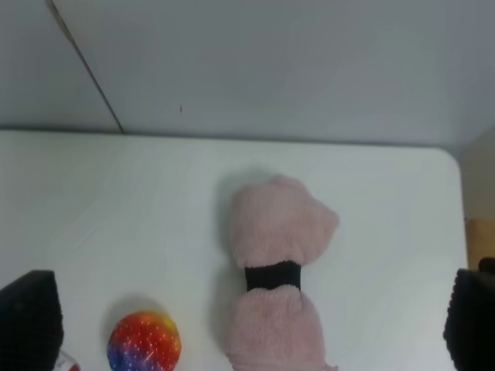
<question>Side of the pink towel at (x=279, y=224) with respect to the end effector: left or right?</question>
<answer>It's right for the pink towel.</answer>
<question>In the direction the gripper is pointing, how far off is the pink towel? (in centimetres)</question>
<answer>Around 26.8 cm forward.</answer>
